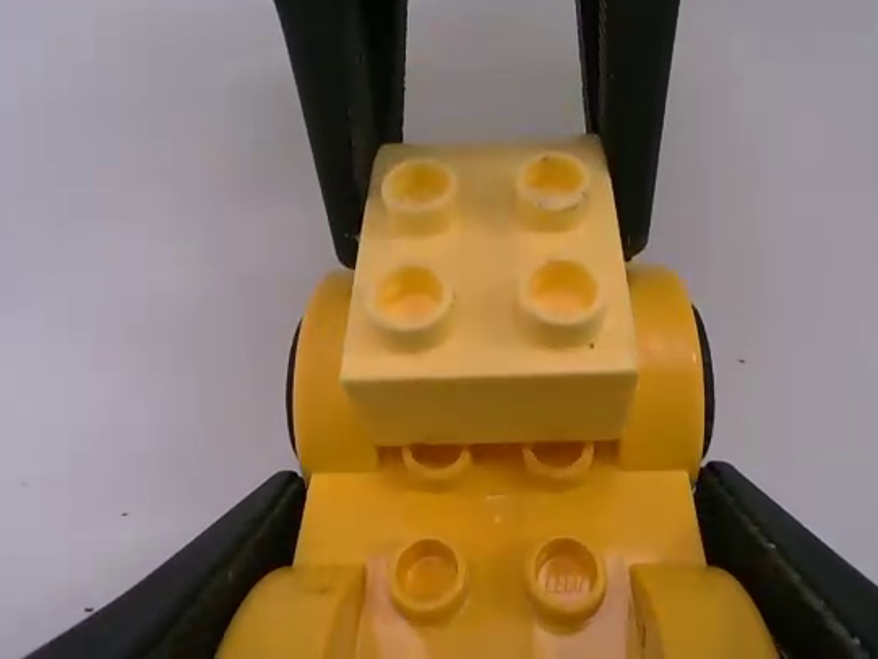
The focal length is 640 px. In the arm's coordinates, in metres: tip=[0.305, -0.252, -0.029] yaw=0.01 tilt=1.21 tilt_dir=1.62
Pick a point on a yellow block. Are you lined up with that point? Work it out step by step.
Yellow block: at (492, 333)
Where the gripper would land if lowered straight down: (500, 505)
Gap right in the picture ≈ 0.003 m
Gap up in the picture ≈ 0.005 m
Picture right, in the arm's axes = (cos(yaw), sin(yaw)) = (cos(0.01), sin(0.01)) = (1.000, 0.010)
Picture up, in the arm's axes = (-sin(yaw), cos(yaw)) = (-0.010, 1.000)
Move = gap right × picture right + gap up × picture up = 0.003 × (1.000, 0.010) + 0.005 × (-0.010, 1.000) = (0.003, 0.005) m
Target = tip + move = (0.305, -0.252) + (0.003, 0.005) = (0.308, -0.247) m
Distance to move = √(0.003² + 0.005²) = 0.006 m
Lined up (within 0.02 m)? 0.006 < 0.02, so yes
